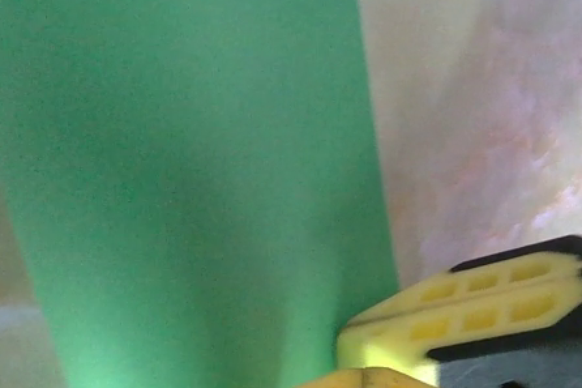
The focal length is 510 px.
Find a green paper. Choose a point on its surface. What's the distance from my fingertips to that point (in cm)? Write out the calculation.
Where the fingertips would meet: at (363, 362), depth ≈ 9.5 cm
Green paper: at (175, 190), depth ≈ 10.3 cm
Ahead = object depth − fingertip depth = 10.3 − 9.5 = 0.8 cm
Right of the fingertips ≈ -3.8 cm
Down from the fingertips ≈ -3.2 cm
Straight-line distance = √(ahead² + right² + down²) = √(0.8² + (-3.8)² + (-3.2)²) = 5.0 cm
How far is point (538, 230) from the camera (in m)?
0.206
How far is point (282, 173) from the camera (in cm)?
12.0
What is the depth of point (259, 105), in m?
0.113
